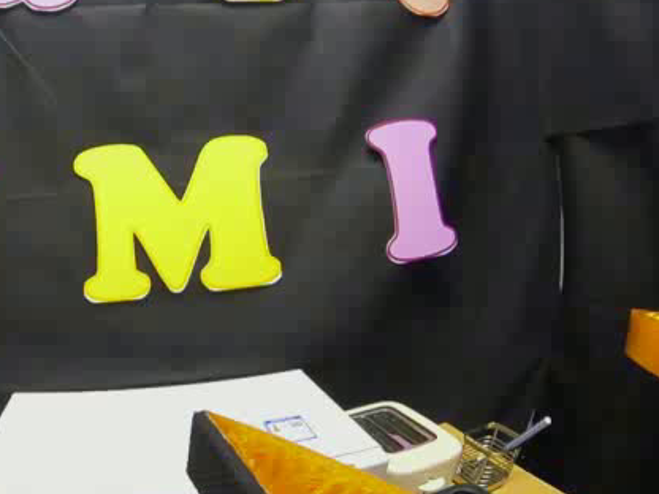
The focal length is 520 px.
in the picture how much farther away the point at (425, 238) is than the point at (200, 273)
In millimetres, please. Answer in a sentence.
The distance from the camera to the point at (425, 238) exceeds that to the point at (200, 273) by 159 mm.
For this image, determine the depth of the point at (201, 138). In millimetres, please. Answer in a sentence.
In this image, the depth of the point at (201, 138) is roughly 824 mm.
Work out which of the point at (30, 368) and the point at (354, 11) is closer to the camera. Answer in a sentence.
Of the two, the point at (30, 368) and the point at (354, 11), the one nearest the camera is the point at (30, 368).
distance from camera to the point at (399, 167)? In millimetres, please. Answer in a sentence.
The camera is separated from the point at (399, 167) by 970 mm.
How far is the point at (51, 91) from me, looking through this camera? In millimetres, please. Answer in a sentence.
The image puts the point at (51, 91) at a depth of 691 mm.
Can you estimate how far the point at (399, 167) is from the point at (51, 91)? In millimetres, please. Answer in a sentence.
The distance separating the point at (51, 91) and the point at (399, 167) is roughly 654 mm.
Between the point at (201, 138) and the point at (200, 273), how far is it? In millimetres, please. Answer in a sentence.
A straight line from the point at (200, 273) to the point at (201, 138) would be 260 mm long.
